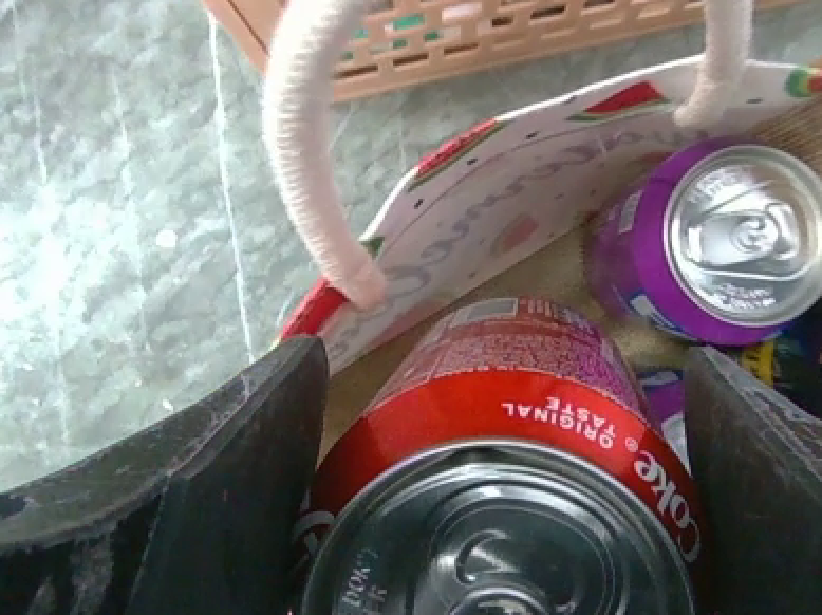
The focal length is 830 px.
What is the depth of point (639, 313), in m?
0.281
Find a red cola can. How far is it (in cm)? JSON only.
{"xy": [499, 537], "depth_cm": 10.7}
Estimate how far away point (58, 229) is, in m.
0.339
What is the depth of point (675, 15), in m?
0.348
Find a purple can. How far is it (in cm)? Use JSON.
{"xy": [719, 248], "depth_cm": 24.3}
